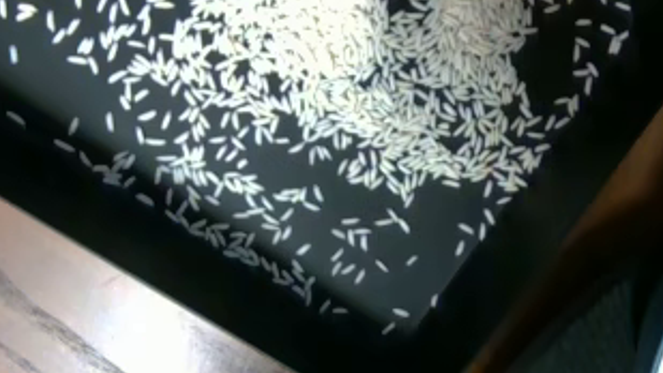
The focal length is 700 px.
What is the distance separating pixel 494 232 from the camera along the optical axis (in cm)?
27.0

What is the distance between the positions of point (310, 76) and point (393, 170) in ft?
0.154

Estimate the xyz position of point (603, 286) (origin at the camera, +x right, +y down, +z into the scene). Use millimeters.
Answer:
(110, 40, 270)

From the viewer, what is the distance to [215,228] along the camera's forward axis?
10.71 inches

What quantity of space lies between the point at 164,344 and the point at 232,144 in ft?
0.271

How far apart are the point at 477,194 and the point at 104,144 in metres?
0.140

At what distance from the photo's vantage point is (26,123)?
0.266 m

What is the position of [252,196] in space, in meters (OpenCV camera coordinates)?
(-0.029, 0.004, 0.270)

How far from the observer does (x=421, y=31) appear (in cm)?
25.9

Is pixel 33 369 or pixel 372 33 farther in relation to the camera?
pixel 33 369

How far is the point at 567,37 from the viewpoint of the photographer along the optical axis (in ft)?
0.848

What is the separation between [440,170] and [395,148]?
0.064 feet

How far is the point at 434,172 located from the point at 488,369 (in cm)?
8.6

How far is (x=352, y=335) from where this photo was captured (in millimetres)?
277

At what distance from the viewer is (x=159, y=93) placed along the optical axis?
0.867 feet

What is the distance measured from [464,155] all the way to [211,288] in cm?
10.7

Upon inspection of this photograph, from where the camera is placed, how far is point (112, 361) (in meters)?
0.280

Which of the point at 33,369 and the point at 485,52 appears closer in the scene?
the point at 485,52

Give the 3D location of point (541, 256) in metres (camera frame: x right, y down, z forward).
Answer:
(0.076, 0.025, 0.243)

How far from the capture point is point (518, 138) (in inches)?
10.43
